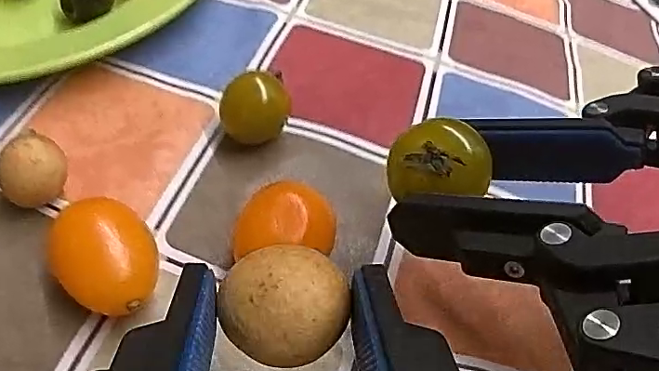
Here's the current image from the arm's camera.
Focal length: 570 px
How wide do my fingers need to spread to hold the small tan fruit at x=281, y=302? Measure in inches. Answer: About 1.1 in across.
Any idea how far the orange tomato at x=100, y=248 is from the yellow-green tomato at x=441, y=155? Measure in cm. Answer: They're about 9.7 cm apart.
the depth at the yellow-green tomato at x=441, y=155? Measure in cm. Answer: Depth: 14.9 cm.
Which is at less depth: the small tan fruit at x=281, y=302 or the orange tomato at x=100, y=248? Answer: Going with the small tan fruit.
